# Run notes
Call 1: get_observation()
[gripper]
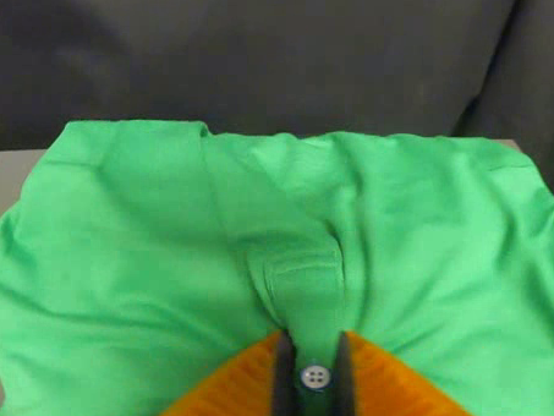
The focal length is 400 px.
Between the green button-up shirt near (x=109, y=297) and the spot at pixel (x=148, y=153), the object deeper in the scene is the spot at pixel (x=148, y=153).
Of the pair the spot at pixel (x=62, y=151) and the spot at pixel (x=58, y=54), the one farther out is the spot at pixel (x=58, y=54).
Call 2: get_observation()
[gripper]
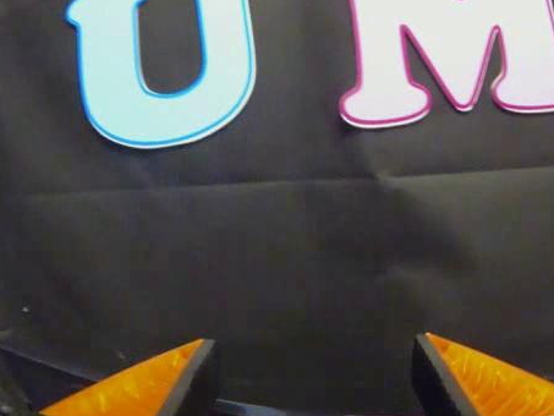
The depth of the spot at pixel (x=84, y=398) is 99 mm.
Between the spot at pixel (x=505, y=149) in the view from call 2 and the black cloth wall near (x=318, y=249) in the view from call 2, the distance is 307 mm.
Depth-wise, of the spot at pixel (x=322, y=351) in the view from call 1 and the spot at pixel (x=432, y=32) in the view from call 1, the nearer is the spot at pixel (x=322, y=351) in the view from call 1.
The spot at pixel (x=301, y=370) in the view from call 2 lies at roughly 605 mm from the camera.
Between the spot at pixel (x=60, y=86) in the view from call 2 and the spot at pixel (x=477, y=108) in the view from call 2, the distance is 639 mm.
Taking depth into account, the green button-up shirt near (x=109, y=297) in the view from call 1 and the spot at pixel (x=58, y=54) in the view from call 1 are 616 mm apart.
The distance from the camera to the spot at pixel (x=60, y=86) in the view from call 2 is 561 mm.
